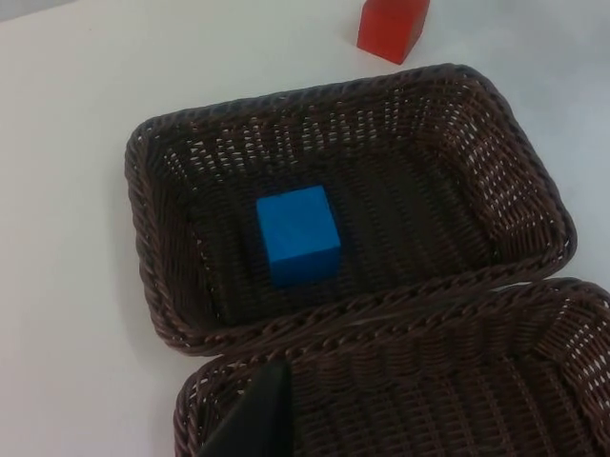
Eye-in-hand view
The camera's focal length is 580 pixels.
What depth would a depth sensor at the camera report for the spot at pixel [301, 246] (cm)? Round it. 39 centimetres
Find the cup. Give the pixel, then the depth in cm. no cup in view
